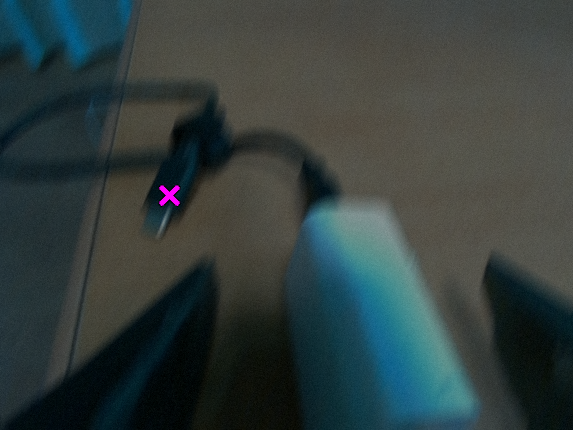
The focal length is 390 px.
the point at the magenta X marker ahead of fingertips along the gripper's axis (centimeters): 3.3
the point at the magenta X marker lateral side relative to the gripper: left
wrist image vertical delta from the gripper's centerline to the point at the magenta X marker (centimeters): up 0.4
